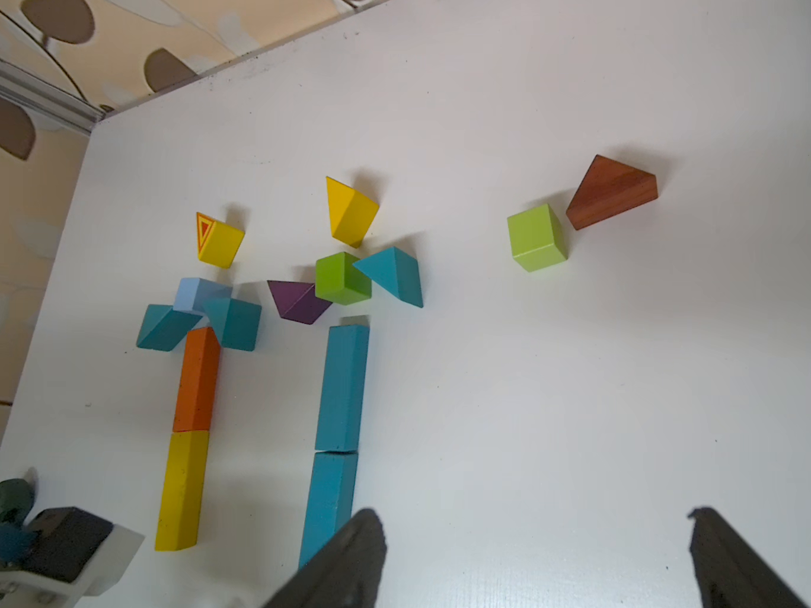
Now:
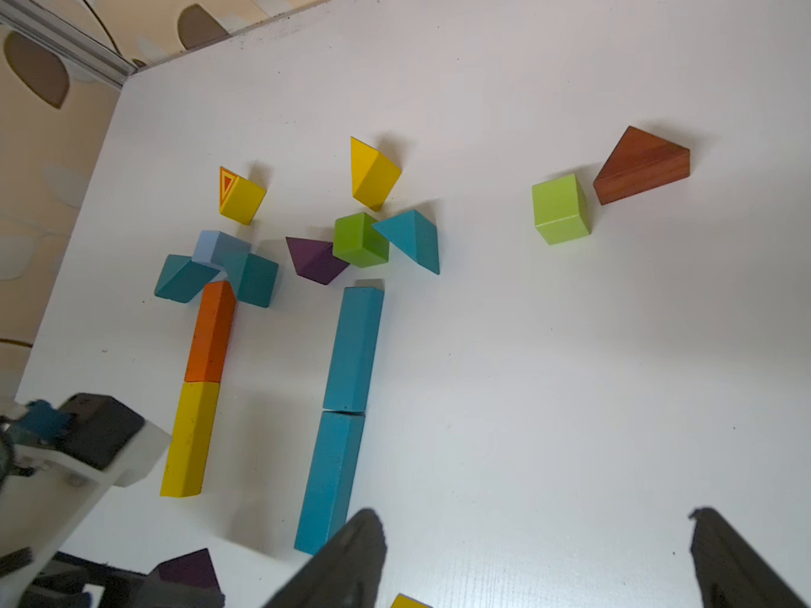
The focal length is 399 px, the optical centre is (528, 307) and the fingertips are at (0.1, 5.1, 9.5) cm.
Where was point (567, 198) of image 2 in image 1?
[542, 228]
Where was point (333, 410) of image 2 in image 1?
[326, 451]
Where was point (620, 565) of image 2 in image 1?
[617, 583]
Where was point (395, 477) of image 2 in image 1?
[392, 513]
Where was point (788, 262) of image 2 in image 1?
[755, 275]
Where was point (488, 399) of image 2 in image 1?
[479, 428]
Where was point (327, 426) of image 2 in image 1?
[321, 467]
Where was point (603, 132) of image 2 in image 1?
[572, 158]
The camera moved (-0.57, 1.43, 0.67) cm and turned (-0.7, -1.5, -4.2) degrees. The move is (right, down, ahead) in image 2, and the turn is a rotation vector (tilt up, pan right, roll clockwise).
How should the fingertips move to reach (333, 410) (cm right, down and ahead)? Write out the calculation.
Match in image 1: (326, 451)
Lens distortion: small, but non-square pixels can throw off triangulation
Depth ≈ 30.1 cm
Right of the camera ≈ -14.8 cm
Down from the camera ≈ 7.3 cm
Offset = (right, down, depth) - fingertips = (-14.8, 7.3, 30.1) - (0.1, 5.1, 9.5) = (-14.9, 2.2, 20.6) cm
Would the fingertips close on that exact spot? no
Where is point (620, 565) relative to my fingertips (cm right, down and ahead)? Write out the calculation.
Match in image 1: (617, 583)
Lens distortion: small
Without the rotation = (617, 583) rotated by (0.7, 1.5, 4.2) degrees = (607, 583)
Disparity in y = 583 - 565 = 18 px
Pixels from centre = 583 - 307 = 276 px
Depth = (focal length · move down - pixels from centre · move ahead) / disparity = (399 · 1.43 - 276 · 0.67) / 18 = (570.57 - 184.92) / 18 = 385.65 / 18 = 21.4 cm
Right of the camera ≈ 4.9 cm
Down from the camera ≈ 12.9 cm
Offset = (right, down, depth) - fingertips = (4.9, 12.9, 21.4) - (0.1, 5.1, 9.5) = (4.8, 7.8, 11.9) cm
Would the fingertips close on that exact spot? no
